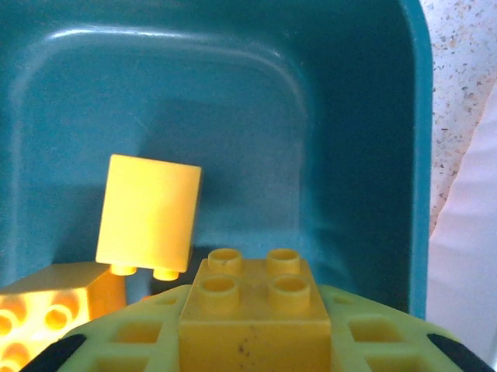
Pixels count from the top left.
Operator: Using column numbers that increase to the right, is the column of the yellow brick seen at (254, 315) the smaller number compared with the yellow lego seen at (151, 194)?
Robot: no
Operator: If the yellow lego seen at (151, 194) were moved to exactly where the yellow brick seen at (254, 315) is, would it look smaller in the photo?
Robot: no
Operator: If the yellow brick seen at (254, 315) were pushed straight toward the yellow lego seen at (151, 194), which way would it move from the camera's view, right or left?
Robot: left
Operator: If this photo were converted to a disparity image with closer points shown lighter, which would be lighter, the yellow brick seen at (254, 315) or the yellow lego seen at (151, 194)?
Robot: the yellow brick
